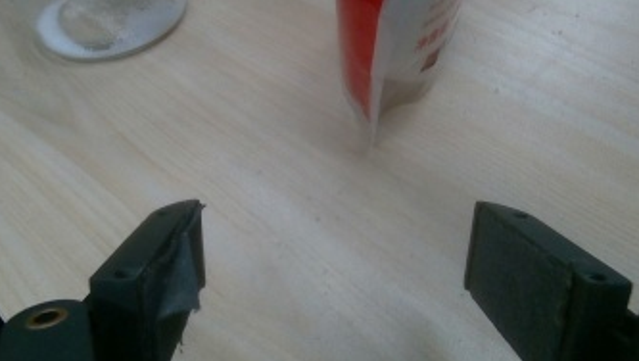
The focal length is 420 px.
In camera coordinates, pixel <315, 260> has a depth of 139 mm.
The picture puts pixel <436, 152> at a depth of 165 mm.
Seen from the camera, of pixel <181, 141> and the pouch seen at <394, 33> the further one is pixel <181, 141>.
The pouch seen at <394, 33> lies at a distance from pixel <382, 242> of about 67 mm.
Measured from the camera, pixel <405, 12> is 127 mm away.
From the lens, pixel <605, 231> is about 146 mm away.
